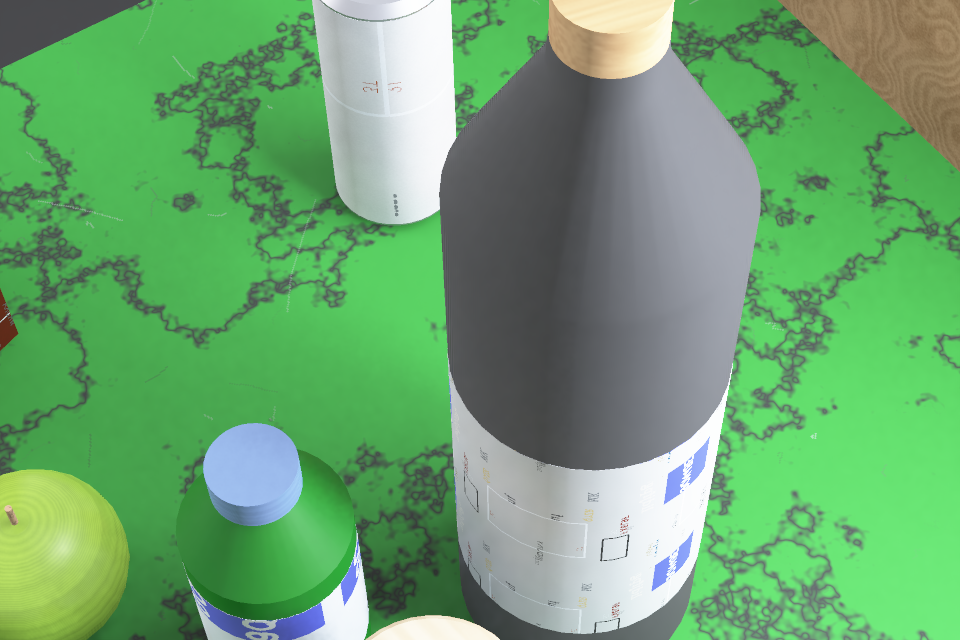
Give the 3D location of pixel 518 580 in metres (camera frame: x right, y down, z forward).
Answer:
(0.013, 0.087, 0.617)

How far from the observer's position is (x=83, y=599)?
64.4cm

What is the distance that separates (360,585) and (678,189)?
23.1 cm

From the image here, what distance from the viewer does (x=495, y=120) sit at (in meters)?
0.480

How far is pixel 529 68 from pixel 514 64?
37.5 cm

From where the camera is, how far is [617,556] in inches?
23.28

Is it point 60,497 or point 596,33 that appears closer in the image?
point 596,33

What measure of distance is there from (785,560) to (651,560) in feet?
0.365

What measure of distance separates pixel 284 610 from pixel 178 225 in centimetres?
24.4

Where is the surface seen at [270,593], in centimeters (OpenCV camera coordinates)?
(-6.7, 8.8, 59.2)

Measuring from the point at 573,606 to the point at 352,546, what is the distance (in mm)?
78

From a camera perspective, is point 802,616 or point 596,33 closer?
point 596,33

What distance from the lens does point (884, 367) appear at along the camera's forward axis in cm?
74.5

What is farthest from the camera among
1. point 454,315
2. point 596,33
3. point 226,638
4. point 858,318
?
point 858,318

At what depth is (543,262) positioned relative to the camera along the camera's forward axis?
0.474 metres

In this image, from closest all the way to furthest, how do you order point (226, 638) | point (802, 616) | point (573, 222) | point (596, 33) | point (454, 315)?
point (596, 33) < point (573, 222) < point (454, 315) < point (226, 638) < point (802, 616)

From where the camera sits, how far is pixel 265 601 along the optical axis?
59.3cm

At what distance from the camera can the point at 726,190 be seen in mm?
481

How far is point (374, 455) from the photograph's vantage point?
2.380ft

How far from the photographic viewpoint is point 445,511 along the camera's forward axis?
711 mm

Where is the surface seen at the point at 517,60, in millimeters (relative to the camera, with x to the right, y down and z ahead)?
(17, -119, 841)

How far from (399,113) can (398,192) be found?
50mm

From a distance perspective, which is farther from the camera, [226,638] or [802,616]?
[802,616]
